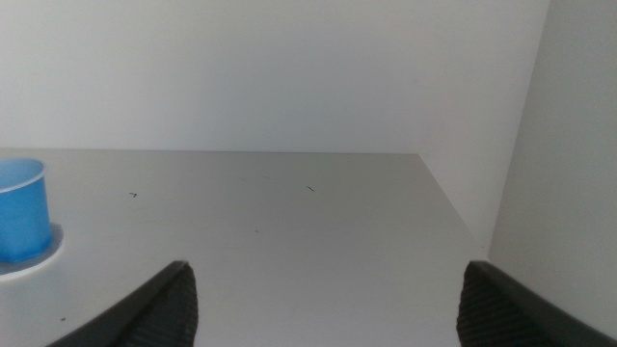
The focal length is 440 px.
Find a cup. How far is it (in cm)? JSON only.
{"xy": [20, 208], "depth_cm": 38.1}
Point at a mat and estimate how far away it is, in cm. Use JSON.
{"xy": [43, 255], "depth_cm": 40.6}
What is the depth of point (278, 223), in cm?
47.8
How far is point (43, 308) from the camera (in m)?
0.35
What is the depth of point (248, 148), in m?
0.66
